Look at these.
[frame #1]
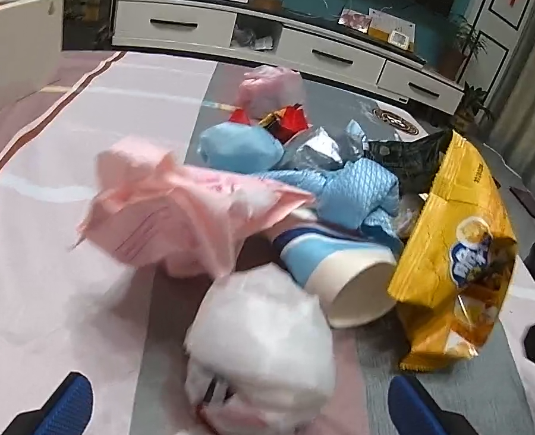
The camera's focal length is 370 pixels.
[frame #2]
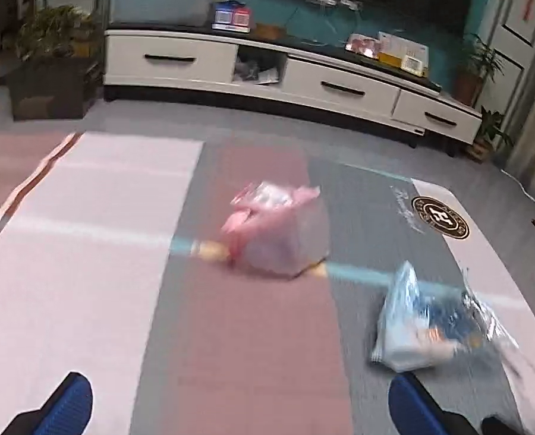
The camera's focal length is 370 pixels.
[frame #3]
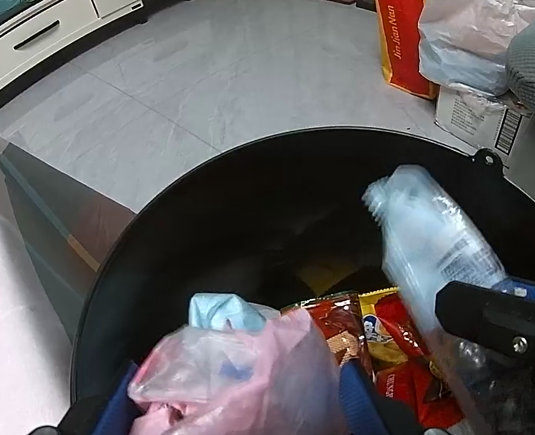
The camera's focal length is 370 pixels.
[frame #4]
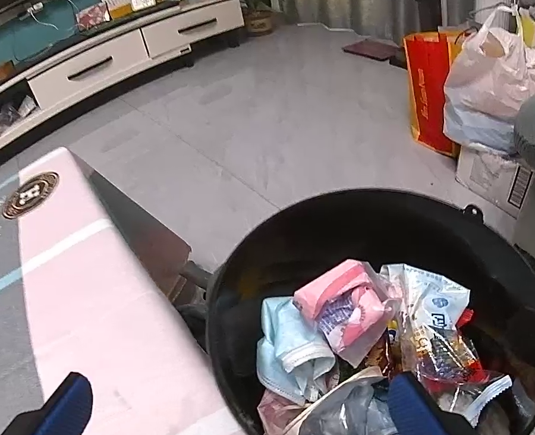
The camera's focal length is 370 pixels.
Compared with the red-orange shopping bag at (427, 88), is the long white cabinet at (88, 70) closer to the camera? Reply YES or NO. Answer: NO.
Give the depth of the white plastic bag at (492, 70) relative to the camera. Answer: It's 24.7 inches away.
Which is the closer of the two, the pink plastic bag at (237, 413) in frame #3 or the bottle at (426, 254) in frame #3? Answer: Pretty sure it's the pink plastic bag.
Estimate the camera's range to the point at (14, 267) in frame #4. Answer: It's 10.6 inches away.
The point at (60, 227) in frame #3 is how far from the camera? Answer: The camera is 16.4 inches from the point at (60, 227) in frame #3.
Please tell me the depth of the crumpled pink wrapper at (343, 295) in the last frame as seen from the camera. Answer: Around 8.3 inches.
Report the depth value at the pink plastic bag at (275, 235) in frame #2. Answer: It's 9.7 inches away.
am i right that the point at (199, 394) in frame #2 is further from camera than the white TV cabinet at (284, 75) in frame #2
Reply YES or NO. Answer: NO.
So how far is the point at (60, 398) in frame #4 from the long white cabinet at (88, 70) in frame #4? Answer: ~70.2 inches
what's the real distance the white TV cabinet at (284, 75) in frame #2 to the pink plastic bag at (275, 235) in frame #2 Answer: Roughly 60.8 inches in a straight line.
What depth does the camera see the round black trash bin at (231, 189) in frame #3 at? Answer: 7.1 inches.
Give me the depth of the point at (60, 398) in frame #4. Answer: The point at (60, 398) in frame #4 sits about 3.1 inches away.
